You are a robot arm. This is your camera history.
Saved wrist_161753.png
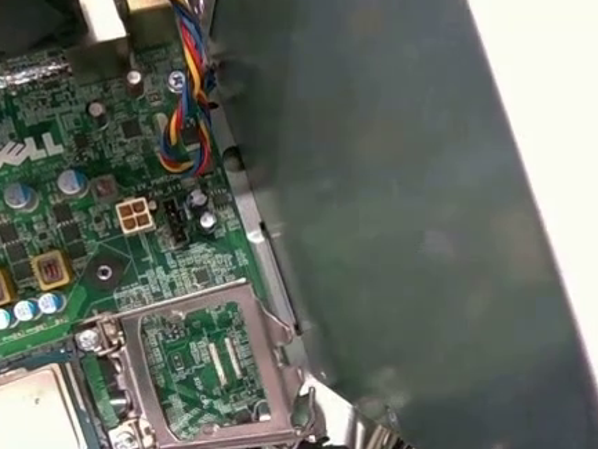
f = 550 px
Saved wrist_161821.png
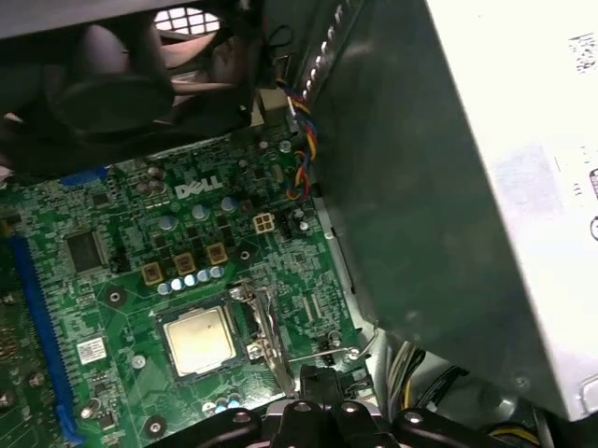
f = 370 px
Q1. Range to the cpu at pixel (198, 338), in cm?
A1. I'd say 20.4 cm.

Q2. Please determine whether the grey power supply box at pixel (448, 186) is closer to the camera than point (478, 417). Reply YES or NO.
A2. YES

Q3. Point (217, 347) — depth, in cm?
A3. 20.6 cm.

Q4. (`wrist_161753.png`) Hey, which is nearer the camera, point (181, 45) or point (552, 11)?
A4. Point (552, 11) is closer.

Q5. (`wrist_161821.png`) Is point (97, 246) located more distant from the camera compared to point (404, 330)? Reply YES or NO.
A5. YES

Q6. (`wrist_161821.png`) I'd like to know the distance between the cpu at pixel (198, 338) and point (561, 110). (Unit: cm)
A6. Around 18.9 cm, point to point.

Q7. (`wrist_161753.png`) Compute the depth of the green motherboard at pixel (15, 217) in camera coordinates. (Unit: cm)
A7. Depth: 17.8 cm.

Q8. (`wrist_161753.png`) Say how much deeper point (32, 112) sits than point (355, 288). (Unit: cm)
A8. It's 5.4 cm deeper.

